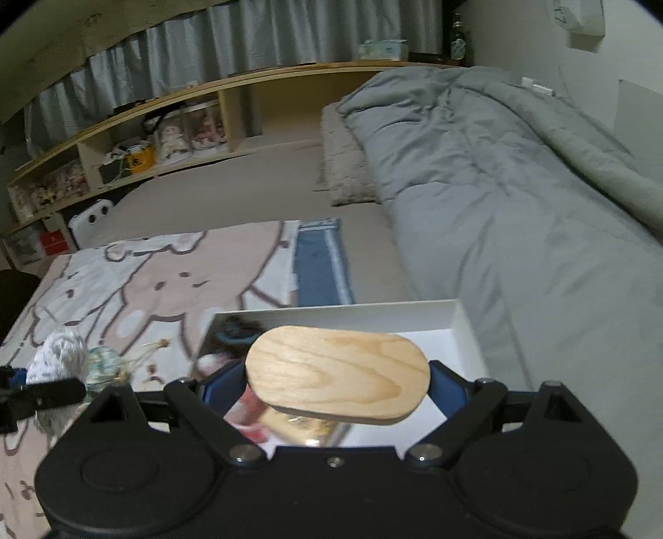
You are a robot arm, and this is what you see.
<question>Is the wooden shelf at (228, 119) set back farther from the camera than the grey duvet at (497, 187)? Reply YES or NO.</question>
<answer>YES</answer>
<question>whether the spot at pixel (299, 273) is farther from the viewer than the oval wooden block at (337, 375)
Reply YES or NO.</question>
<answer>YES</answer>
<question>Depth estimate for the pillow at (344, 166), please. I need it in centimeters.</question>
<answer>72.3</answer>
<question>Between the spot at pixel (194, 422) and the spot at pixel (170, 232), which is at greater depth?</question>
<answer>spot at pixel (170, 232)</answer>
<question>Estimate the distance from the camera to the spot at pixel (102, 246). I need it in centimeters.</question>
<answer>62.7</answer>
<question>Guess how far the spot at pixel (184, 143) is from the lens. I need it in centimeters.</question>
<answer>105.3</answer>
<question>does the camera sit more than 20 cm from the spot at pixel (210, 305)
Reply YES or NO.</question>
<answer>YES</answer>
